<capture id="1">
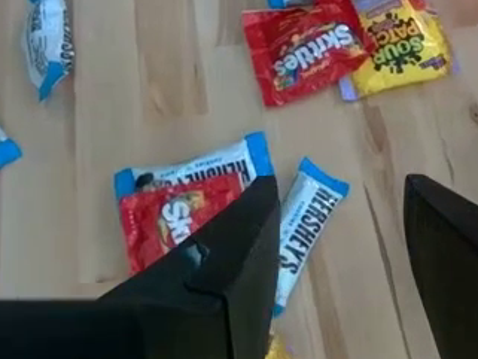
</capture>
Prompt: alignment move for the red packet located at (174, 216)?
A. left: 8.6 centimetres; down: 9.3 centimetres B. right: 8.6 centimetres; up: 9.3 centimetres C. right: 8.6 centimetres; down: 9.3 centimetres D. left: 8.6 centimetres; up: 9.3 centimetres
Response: A. left: 8.6 centimetres; down: 9.3 centimetres

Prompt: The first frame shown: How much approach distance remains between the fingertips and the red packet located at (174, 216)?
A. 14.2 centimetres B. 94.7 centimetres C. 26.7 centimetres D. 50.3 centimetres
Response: A. 14.2 centimetres

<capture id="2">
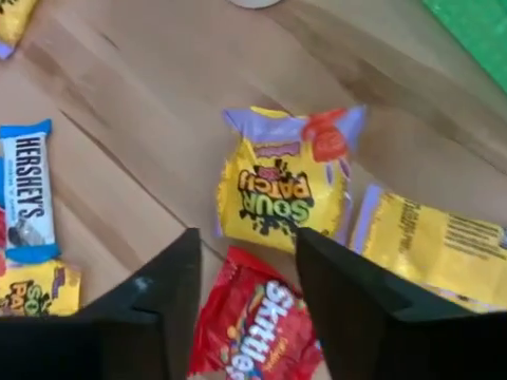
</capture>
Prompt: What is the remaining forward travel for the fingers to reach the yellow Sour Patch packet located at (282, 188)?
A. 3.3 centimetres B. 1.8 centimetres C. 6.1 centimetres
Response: C. 6.1 centimetres

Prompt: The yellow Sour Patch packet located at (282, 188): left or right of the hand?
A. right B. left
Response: A. right

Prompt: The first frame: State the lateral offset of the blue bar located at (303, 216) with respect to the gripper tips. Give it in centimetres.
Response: left: 1.3 centimetres

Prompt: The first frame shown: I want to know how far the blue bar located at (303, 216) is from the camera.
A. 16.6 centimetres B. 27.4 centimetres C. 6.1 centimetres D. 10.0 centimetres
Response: B. 27.4 centimetres

